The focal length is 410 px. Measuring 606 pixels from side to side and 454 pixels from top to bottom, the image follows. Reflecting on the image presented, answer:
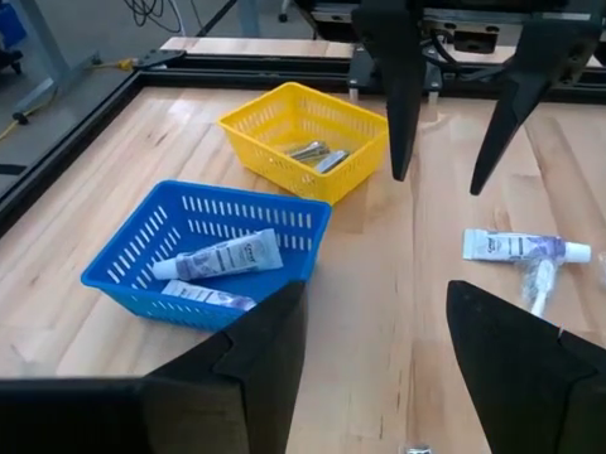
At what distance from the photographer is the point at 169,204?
1.195ft

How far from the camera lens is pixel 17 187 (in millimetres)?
441

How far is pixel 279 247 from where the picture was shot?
364 mm

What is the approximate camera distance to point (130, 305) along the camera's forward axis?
305 millimetres

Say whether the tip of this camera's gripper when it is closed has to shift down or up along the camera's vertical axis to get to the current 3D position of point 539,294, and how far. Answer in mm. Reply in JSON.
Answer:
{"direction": "down", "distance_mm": 32}

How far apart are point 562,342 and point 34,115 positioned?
2.836 metres

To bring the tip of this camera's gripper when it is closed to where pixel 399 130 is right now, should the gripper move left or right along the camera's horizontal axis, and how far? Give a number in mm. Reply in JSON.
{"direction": "right", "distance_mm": 26}

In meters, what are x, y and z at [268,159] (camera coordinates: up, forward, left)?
(0.066, 0.404, 0.033)

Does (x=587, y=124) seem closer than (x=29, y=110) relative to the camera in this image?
Yes

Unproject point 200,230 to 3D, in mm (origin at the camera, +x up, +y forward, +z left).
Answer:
(-3, 381, 92)

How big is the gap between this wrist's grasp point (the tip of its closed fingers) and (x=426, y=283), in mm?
239

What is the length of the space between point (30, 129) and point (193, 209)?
238.5cm

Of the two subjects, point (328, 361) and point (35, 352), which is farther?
point (35, 352)

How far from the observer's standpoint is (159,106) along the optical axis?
576mm

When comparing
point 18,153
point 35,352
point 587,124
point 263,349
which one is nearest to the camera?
point 263,349

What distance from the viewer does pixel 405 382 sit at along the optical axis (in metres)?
0.274

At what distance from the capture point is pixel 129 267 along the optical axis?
32.7cm

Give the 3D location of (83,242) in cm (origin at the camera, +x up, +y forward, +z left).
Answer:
(-1.5, 39.8, 20.2)

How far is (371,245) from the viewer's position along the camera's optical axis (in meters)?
0.366

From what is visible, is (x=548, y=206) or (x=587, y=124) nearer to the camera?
(x=548, y=206)

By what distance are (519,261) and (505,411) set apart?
0.302 metres

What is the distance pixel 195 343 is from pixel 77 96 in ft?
8.735

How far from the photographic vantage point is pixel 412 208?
1.297 feet

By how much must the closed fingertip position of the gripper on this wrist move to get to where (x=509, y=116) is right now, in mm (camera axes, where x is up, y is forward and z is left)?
(69, 64, -70)

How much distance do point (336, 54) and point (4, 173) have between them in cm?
196.9

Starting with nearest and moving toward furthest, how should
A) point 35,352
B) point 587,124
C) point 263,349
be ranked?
1. point 263,349
2. point 35,352
3. point 587,124

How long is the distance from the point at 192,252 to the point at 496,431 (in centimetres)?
29.3
